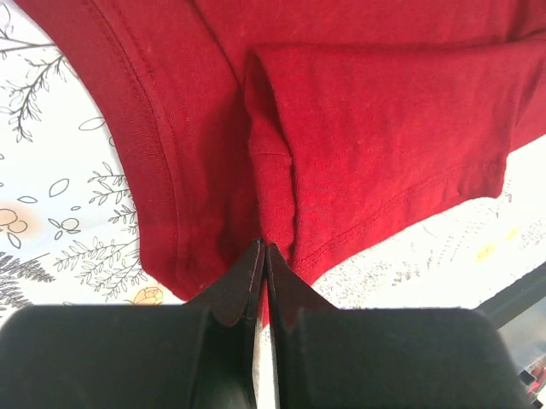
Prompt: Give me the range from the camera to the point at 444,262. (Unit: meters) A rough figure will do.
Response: 0.33 meters.

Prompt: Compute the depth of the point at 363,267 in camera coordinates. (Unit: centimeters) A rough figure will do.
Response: 27 centimeters.

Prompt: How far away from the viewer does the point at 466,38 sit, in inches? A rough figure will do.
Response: 8 inches.

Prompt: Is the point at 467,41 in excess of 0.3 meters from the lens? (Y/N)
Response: N.

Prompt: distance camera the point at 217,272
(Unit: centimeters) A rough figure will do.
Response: 17 centimeters.

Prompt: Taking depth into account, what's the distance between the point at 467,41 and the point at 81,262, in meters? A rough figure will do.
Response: 0.25 meters.

